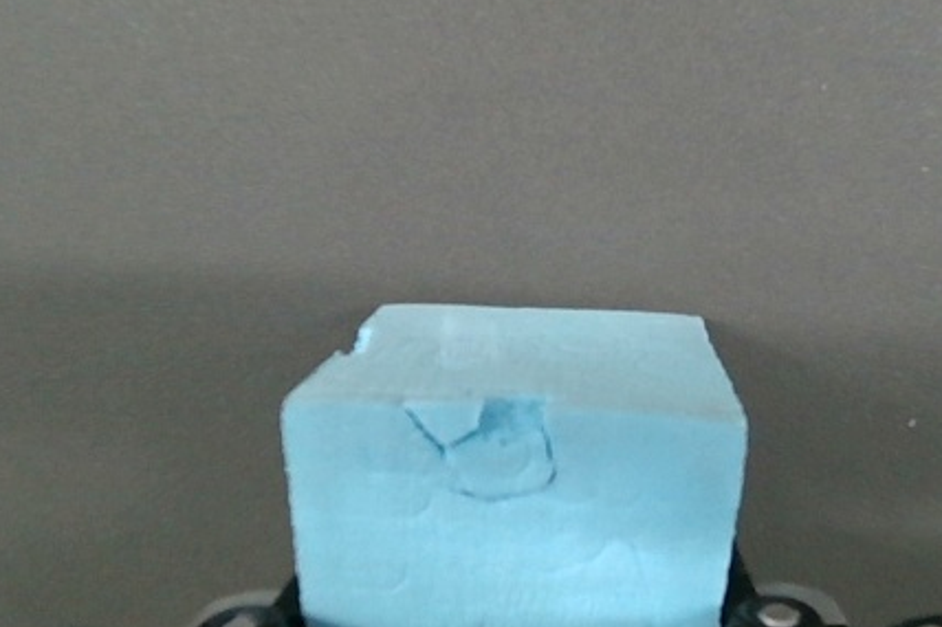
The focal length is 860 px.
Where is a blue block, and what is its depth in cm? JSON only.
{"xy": [516, 478], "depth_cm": 11.2}
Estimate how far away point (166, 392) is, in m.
0.18
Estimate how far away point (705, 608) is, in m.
0.12
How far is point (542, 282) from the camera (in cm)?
17.6
